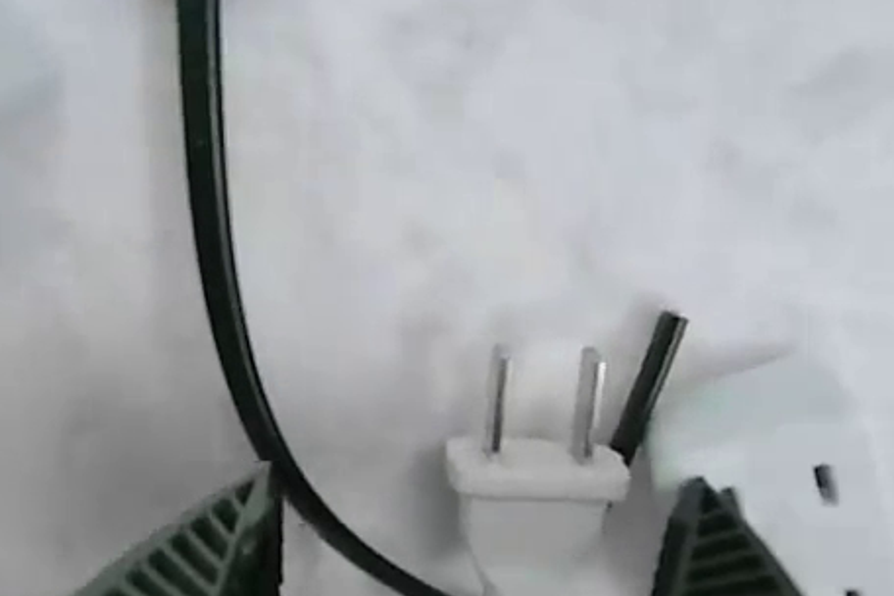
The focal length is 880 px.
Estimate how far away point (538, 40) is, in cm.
11.1
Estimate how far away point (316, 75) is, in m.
0.114
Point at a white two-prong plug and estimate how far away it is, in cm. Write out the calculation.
Position in the image: (536, 496)
Endpoints: (465, 533), (606, 511)
Size in pixels = √((606 - 465)² + (533 - 511)²) = 143 px
Actual size ≈ 2.1 cm
Distance from the camera = focal length × actual size / size in pixels = 880 × 2.1 / 143 = 12.9 cm
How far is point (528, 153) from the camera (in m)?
0.117
